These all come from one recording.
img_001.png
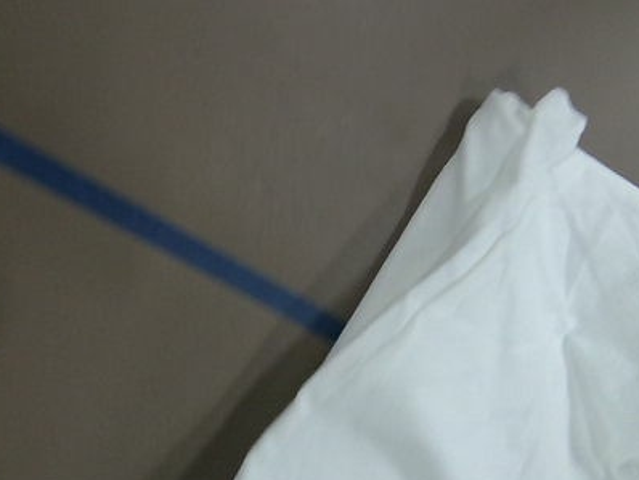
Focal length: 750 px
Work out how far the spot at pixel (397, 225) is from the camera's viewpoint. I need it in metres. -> 0.299
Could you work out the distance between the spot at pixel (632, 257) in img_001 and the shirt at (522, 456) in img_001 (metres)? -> 0.119
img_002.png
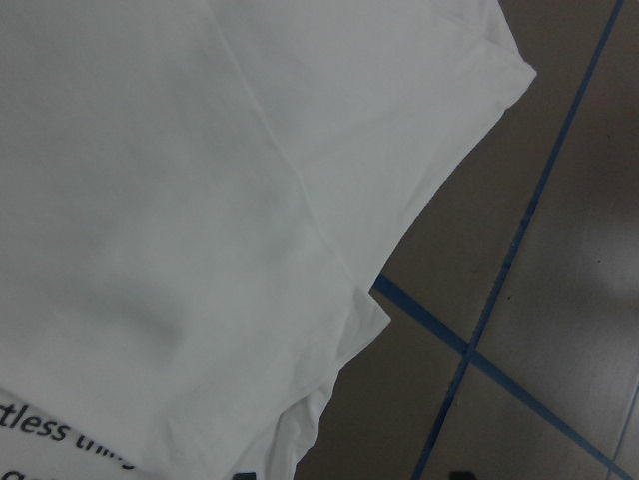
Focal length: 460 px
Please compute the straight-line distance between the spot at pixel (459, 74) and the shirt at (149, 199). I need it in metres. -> 0.202
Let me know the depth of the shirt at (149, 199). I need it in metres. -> 0.180
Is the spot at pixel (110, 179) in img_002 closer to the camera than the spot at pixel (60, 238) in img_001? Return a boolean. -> true
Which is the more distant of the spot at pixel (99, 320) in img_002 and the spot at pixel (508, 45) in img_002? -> spot at pixel (508, 45) in img_002
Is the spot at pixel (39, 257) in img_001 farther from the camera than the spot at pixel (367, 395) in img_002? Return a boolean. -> false
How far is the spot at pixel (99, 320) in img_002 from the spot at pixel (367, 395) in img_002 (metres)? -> 0.165
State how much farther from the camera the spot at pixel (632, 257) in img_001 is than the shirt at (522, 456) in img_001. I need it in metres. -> 0.049
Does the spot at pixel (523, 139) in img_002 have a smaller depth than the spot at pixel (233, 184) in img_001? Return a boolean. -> false
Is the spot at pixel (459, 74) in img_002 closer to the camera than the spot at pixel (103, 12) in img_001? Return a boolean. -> false
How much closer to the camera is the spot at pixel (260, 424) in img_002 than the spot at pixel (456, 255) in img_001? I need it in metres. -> 0.081
